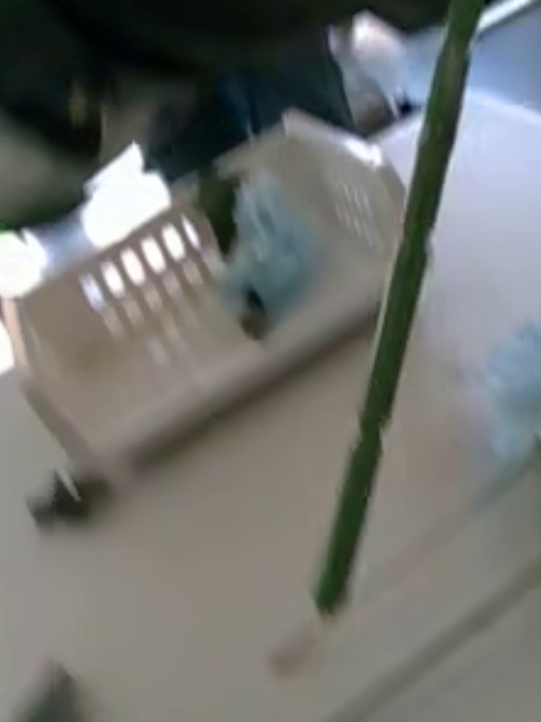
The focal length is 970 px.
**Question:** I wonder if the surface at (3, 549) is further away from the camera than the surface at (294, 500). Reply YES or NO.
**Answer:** YES

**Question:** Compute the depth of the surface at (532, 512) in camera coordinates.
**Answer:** It's about 60.0 cm away.

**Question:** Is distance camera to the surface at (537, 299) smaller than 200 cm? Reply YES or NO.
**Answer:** YES

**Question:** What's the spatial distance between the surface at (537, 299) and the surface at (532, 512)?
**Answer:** My estimate is 24.1 cm.

